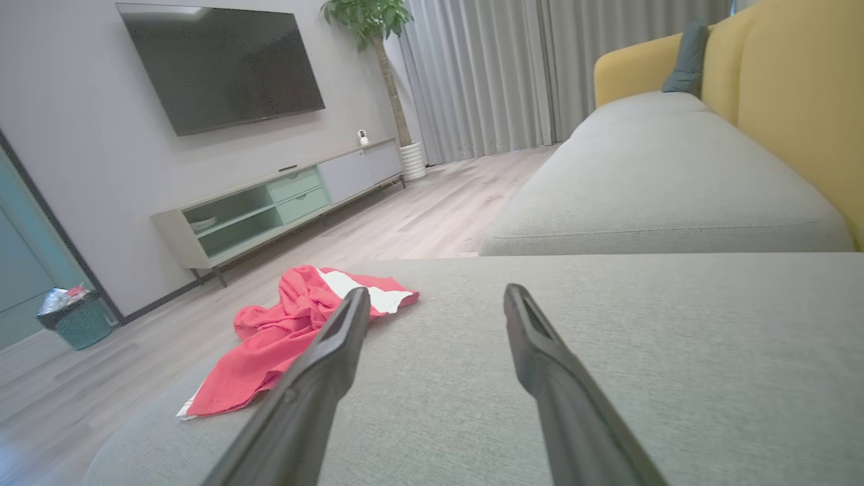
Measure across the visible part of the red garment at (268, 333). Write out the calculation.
Physical size ~ 25.1 cm
Edge pixels: (199, 415), (320, 274)
Apparent size = sqrt((320 - 199)**2 + (415 - 274)**2) = 186 px
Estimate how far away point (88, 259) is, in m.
1.651
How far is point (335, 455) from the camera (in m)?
0.240
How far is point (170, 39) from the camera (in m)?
1.874
